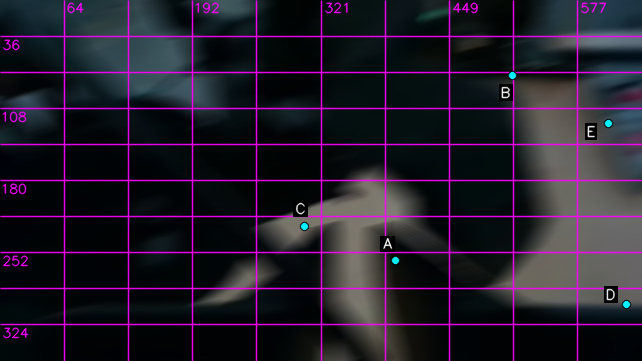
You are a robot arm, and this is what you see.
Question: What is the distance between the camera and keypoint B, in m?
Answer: Approx. 0.553 metres.

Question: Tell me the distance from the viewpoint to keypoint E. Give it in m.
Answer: Approx. 0.424 metres.

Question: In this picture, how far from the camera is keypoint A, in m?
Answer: Approx. 0.082 metres.

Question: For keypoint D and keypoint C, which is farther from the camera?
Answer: Keypoint C.

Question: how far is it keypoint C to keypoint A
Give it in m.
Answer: Approx. 0.311 metres.

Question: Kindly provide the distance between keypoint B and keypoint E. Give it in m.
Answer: Approx. 0.175 metres.

